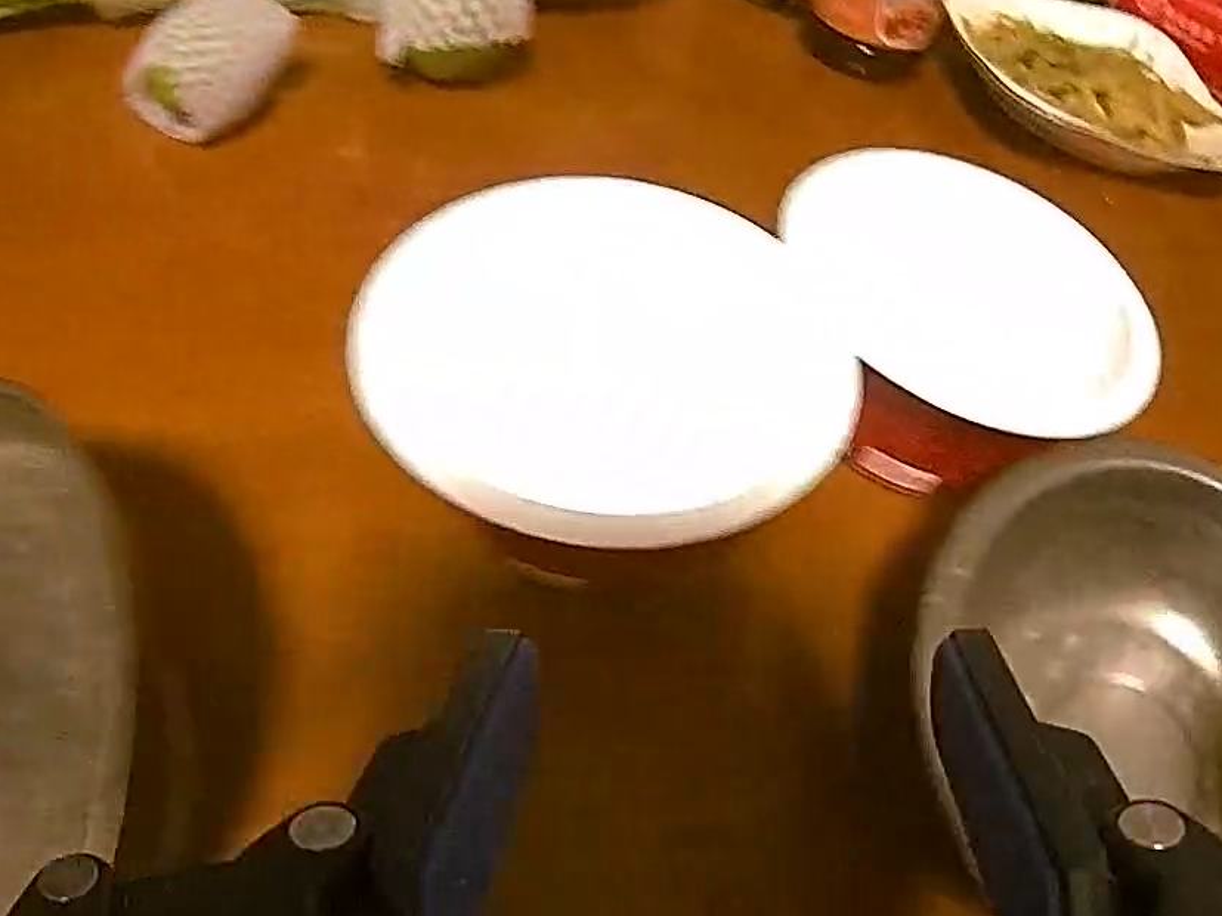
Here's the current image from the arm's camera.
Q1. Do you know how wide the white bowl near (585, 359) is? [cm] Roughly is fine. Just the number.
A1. 11

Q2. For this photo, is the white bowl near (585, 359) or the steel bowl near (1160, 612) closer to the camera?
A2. white bowl

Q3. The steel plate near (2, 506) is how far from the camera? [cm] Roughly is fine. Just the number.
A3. 14

